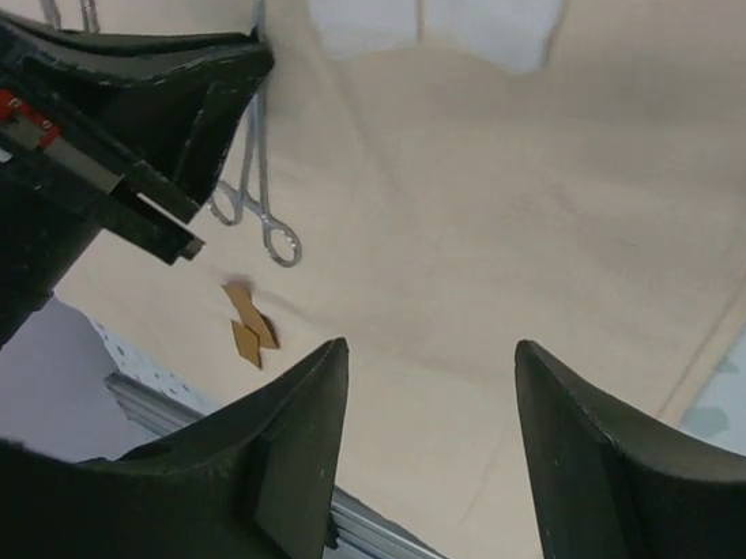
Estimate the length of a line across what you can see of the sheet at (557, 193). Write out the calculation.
Physical size: about 22.0 cm
Endpoints: (268, 4), (726, 304)
Size in pixels = sqrt((726 - 268)^2 + (304 - 4)^2) = 548 px
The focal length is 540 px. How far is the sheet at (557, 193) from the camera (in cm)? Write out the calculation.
Depth = focal length * physical size / size in pixels = 540 * 22.0 / 548 = 21.7 cm
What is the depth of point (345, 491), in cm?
48.5
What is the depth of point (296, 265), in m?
0.323
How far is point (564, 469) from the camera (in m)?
0.094
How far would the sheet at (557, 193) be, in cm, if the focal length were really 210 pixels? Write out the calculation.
Depth = focal length * physical size / size in pixels = 210 * 22.0 / 548 = 8.4 cm
